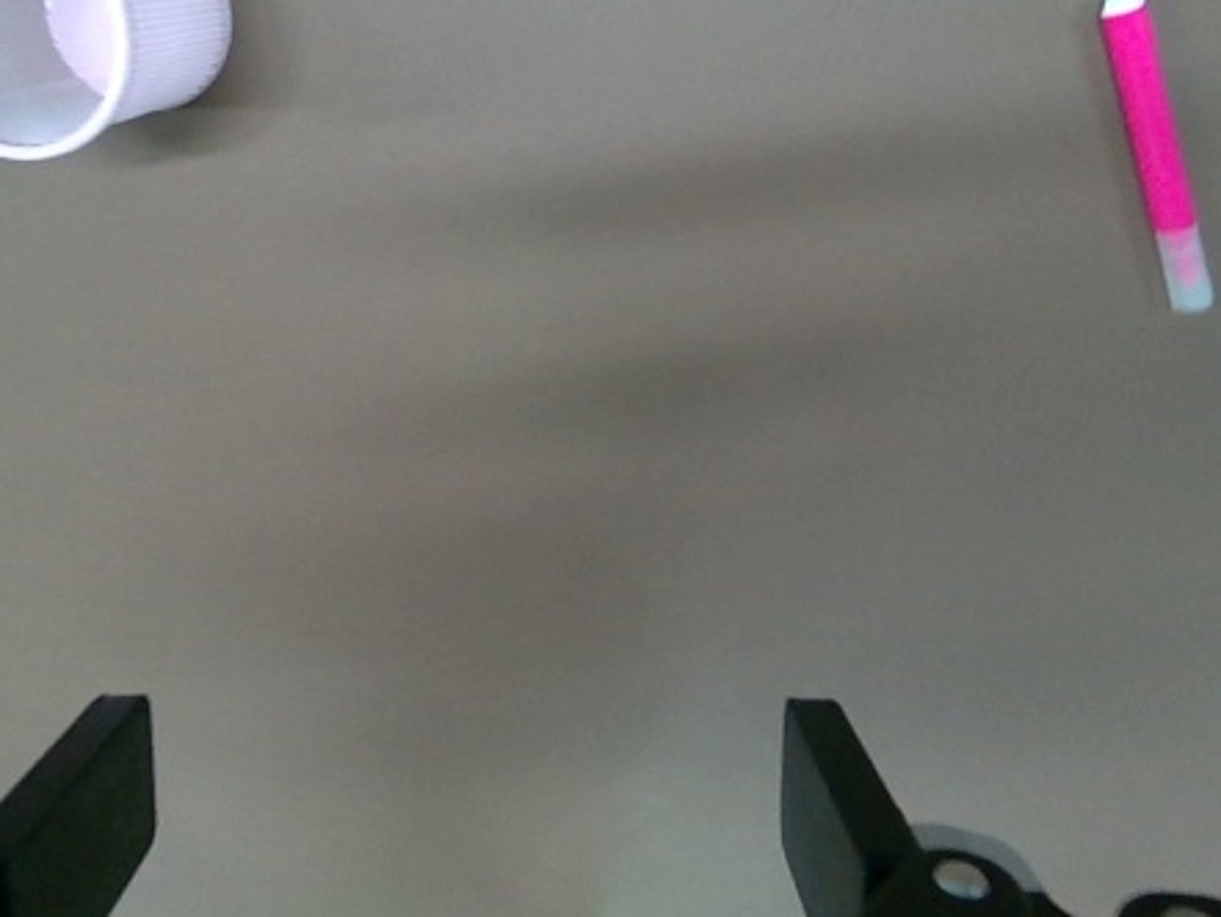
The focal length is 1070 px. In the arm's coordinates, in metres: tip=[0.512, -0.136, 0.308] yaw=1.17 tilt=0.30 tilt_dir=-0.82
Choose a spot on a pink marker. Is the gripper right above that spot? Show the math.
Pink marker: at (1128, 31)
Spot straight below the gripper: (605, 206)
Gap right in the image: about 0.197 m
Gap up in the image: about 0.071 m
Image right, in the arm's axes = (cos(yaw), sin(yaw)) = (cos(1.17), sin(1.17)) = (0.390, 0.921)
Image up, in the arm's axes = (-sin(yaw), cos(yaw)) = (-0.921, 0.390)
Move = gap right * image right + gap up * image up = 0.197 * (0.390, 0.921) + 0.071 * (-0.921, 0.390) = (0.011, 0.209) m
New position = tip + move = (0.512, -0.136) + (0.011, 0.209) = (0.523, 0.073) m
Distance to move = sqrt(0.011^2 + 0.209^2) = 0.209 m
Lined up (within 0.02 m)? 0.209 >= 0.02, so no
